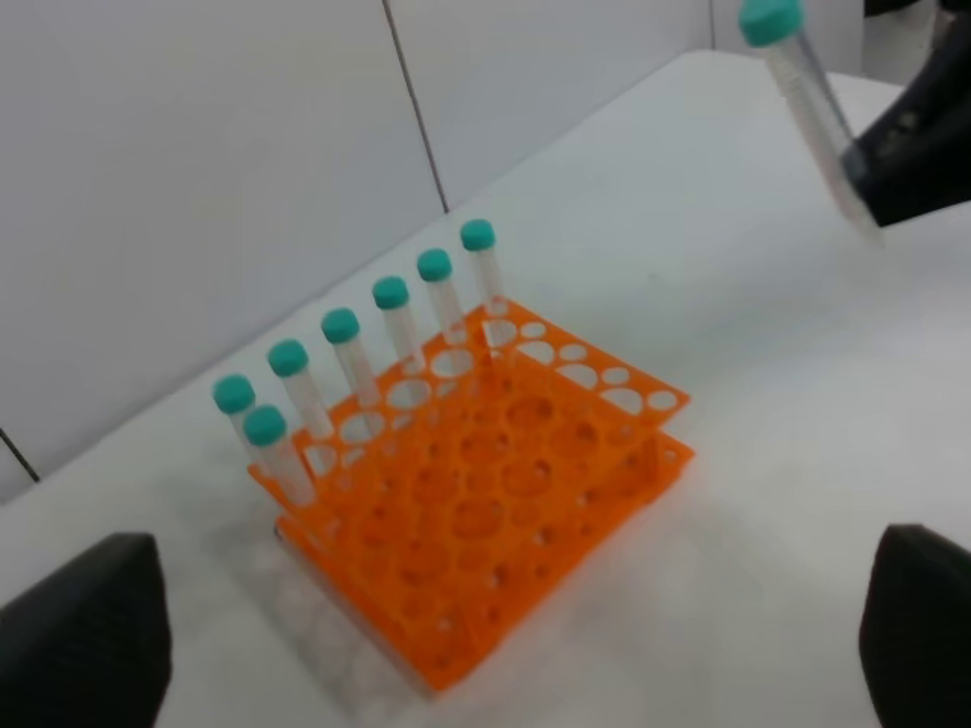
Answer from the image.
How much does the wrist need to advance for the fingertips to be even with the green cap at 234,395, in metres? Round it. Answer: Approx. 0.30 m
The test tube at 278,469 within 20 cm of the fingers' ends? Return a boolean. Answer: False
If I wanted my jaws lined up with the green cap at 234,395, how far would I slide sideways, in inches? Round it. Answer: 5 in to the left
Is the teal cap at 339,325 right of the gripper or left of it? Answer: Left
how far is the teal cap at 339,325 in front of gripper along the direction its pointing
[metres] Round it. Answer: Approx. 0.34 m
